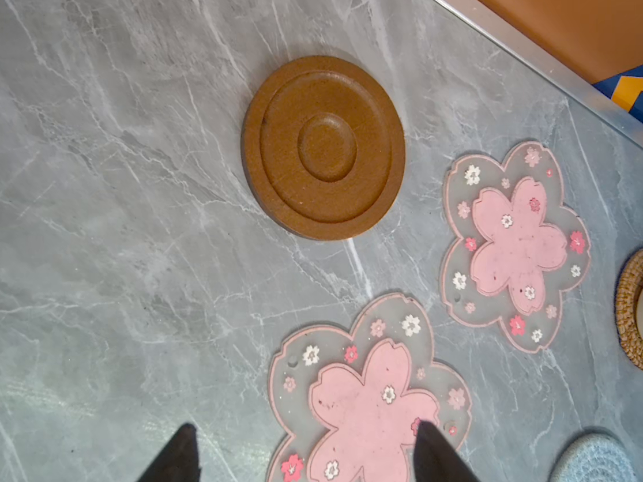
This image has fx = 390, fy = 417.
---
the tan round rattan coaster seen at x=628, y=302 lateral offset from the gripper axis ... right: 28.3cm
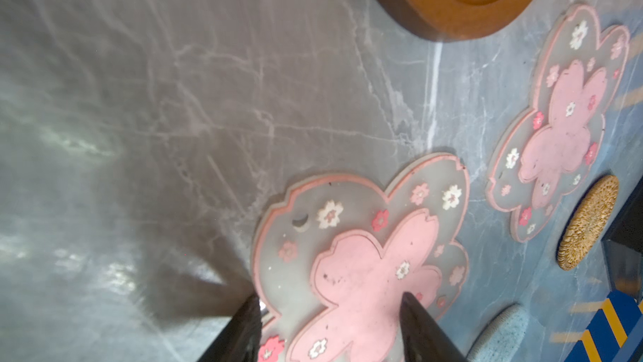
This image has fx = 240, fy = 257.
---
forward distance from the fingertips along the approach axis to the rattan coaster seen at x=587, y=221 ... 13.5cm
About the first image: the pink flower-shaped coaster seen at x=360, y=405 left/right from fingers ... right: 3.7cm
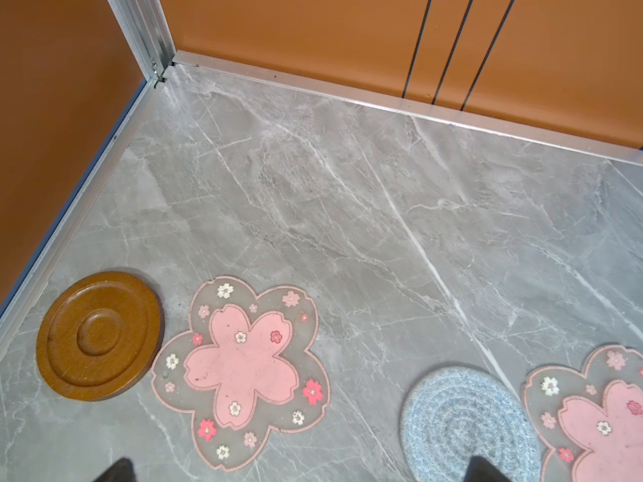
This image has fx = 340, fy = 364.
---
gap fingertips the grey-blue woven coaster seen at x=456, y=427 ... 22.2cm
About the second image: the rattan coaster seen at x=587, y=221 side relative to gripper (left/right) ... right
